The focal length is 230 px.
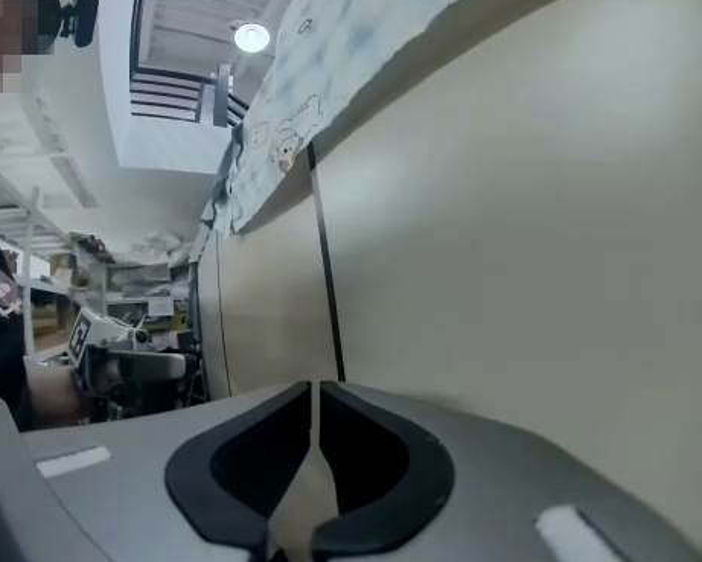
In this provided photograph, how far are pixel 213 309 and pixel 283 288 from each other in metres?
0.86

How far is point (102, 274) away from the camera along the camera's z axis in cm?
169.9

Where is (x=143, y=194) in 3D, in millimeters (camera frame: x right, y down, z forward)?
(-2082, -891, 1669)

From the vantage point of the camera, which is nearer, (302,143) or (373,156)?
(373,156)

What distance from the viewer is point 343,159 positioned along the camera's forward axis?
23.2cm

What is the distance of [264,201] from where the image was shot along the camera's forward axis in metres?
0.37

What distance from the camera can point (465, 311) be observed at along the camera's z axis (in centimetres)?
15.5

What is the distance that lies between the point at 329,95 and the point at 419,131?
127 mm

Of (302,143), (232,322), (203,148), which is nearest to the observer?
(302,143)

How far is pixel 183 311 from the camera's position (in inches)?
90.71

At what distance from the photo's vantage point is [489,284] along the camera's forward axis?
14.1 centimetres

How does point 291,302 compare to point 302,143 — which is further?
point 291,302

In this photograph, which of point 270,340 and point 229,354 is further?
point 229,354

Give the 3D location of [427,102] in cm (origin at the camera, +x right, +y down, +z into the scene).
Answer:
(6.5, -13.9, 15.2)

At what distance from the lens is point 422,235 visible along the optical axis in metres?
0.17

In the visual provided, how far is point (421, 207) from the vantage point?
17.3cm

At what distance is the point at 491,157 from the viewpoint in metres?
0.13

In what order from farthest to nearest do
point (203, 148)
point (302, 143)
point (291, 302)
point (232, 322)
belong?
point (203, 148)
point (232, 322)
point (291, 302)
point (302, 143)

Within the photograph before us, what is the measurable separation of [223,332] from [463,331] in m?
1.01

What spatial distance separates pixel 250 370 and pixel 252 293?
0.25 meters

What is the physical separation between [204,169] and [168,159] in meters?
0.37

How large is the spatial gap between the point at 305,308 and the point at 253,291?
25.8 cm

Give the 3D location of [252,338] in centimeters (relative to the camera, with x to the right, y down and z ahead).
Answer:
(-26.5, 16.1, 57.6)
